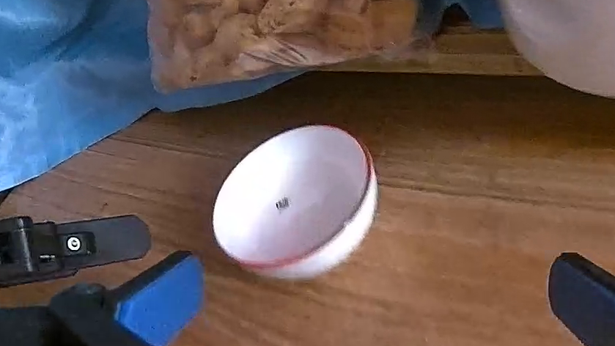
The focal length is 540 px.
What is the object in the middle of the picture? bowl
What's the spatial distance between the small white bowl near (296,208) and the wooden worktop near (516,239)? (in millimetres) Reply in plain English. Measured point to point, the small white bowl near (296,208) and the wooden worktop near (516,239) are 123mm apart.
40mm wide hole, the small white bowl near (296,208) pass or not no
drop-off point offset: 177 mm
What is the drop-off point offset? 177 mm
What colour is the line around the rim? red
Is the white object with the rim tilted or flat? tilted
